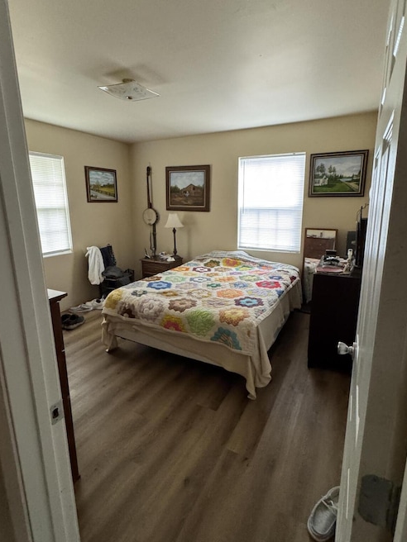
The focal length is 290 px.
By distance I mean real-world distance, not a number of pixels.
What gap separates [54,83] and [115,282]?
2.65m

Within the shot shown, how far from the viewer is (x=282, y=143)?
379 cm

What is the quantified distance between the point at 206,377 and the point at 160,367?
17.7 inches

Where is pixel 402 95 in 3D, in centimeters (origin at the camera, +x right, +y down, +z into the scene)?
(27, -24, 38)

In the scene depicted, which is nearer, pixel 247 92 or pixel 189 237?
pixel 247 92

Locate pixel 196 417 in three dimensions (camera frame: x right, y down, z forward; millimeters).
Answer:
(-51, 1020, 2061)

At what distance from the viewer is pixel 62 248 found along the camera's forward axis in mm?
3991

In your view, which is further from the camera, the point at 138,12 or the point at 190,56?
the point at 190,56

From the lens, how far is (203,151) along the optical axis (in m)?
4.32

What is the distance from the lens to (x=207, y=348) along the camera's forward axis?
2.42m

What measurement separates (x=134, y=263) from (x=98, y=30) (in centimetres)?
397

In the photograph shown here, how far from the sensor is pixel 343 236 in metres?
3.68

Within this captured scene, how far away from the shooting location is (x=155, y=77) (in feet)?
7.49

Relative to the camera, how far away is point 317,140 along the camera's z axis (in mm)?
3585

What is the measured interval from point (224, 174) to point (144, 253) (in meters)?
2.07

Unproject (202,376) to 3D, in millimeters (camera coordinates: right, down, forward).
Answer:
(-13, 909, 2548)

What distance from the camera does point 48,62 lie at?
2014mm

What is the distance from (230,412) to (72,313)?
2.64 m

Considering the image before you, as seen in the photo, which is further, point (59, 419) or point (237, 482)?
point (237, 482)

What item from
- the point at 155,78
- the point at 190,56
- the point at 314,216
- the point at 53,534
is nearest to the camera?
the point at 53,534

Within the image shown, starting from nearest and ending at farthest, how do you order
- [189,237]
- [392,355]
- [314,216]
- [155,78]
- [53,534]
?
[392,355] → [53,534] → [155,78] → [314,216] → [189,237]

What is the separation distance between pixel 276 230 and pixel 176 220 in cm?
154

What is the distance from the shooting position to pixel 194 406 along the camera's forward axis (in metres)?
2.17
